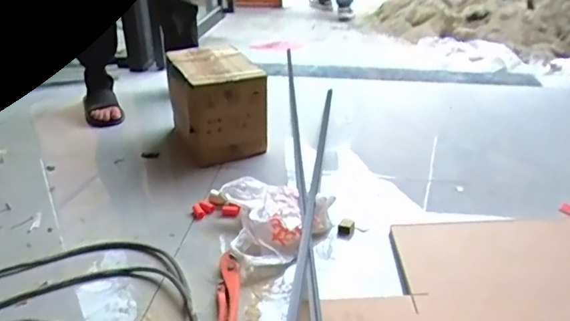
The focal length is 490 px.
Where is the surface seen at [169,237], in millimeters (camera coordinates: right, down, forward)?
(-244, 164, 1050)

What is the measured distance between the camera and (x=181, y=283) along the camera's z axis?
928 millimetres

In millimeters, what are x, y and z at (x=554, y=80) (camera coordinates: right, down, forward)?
(923, -273, 1695)

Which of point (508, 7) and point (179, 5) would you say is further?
point (508, 7)

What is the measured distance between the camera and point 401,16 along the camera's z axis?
234.6cm

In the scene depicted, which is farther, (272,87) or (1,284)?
(272,87)

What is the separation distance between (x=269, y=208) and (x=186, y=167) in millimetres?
384

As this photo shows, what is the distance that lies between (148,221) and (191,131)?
0.926 ft

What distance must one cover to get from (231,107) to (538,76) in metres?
1.10

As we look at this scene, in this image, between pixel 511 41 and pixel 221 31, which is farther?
pixel 221 31

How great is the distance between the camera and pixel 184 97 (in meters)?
1.25

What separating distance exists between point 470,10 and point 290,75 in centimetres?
80.5

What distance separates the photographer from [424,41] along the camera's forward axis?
2271mm

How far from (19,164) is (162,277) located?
651 mm

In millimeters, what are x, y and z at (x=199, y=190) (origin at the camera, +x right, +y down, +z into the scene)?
(-212, 75, 1224)

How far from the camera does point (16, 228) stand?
1071 millimetres

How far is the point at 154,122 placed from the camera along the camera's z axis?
6.510ft

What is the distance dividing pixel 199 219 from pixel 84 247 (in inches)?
9.60

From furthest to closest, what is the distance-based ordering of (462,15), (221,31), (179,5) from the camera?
1. (221,31)
2. (462,15)
3. (179,5)

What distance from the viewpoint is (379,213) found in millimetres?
1733

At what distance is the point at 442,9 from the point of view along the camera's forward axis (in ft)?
7.03

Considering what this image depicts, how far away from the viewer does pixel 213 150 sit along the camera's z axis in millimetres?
1306

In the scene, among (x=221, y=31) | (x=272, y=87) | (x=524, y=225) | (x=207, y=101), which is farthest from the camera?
(x=221, y=31)
